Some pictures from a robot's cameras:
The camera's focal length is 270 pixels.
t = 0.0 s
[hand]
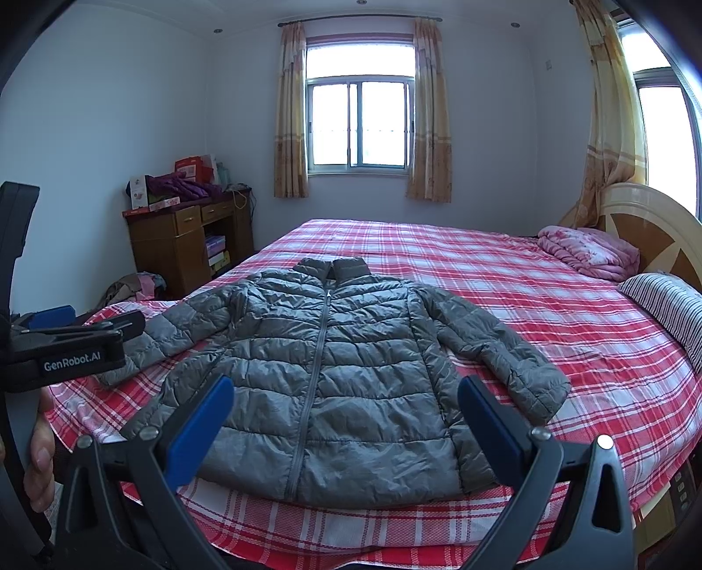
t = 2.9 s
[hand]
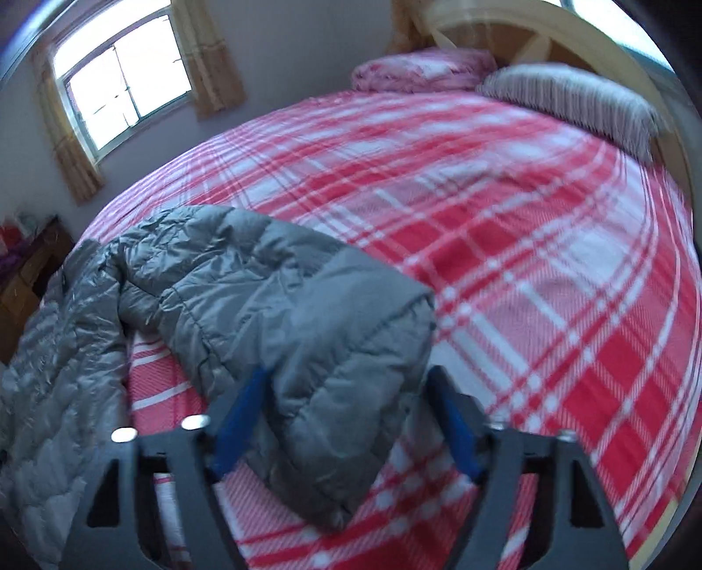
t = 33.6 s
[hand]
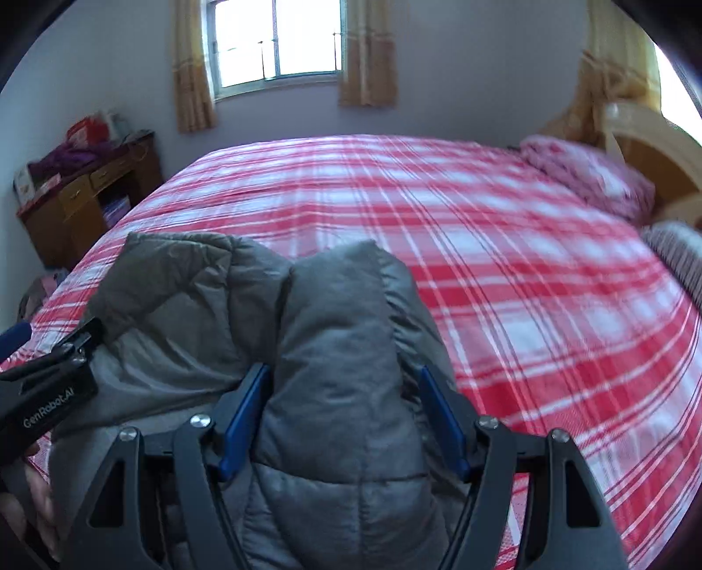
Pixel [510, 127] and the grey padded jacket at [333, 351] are 2.4 metres apart.
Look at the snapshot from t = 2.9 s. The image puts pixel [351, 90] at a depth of 1.0 metres.
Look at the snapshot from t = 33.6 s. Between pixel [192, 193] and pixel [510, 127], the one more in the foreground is pixel [192, 193].
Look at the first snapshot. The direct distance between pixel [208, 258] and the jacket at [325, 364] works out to 2.0 metres.
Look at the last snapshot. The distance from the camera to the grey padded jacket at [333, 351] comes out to 0.1 metres.
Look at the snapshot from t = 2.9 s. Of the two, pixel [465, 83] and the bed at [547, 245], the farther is pixel [465, 83].
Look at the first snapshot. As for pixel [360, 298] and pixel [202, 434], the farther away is pixel [360, 298].
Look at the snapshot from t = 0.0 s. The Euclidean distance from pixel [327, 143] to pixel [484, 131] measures 1.5 metres.
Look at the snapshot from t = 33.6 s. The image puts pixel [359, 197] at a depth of 0.5 metres.
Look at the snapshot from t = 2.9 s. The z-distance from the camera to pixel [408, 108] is 0.5 metres.
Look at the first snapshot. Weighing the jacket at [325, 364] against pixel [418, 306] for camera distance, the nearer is the jacket at [325, 364].
